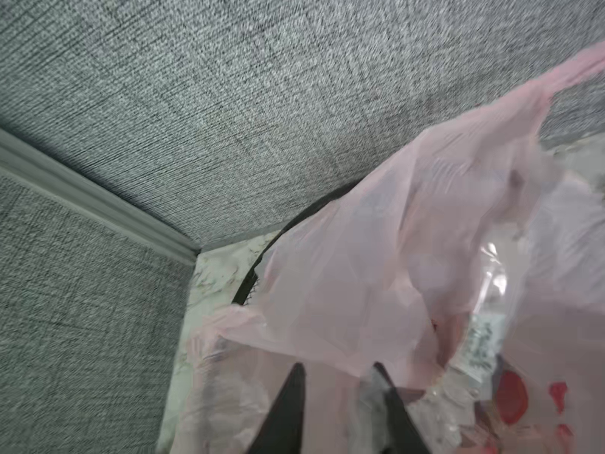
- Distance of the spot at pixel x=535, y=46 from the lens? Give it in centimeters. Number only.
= 29.3
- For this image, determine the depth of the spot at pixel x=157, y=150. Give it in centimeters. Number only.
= 44.8
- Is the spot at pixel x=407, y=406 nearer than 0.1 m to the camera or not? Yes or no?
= Yes
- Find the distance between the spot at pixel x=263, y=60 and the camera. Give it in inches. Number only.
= 12.9
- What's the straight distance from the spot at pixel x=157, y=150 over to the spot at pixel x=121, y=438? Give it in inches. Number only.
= 18.1
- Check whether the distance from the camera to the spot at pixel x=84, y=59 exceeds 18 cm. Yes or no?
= Yes
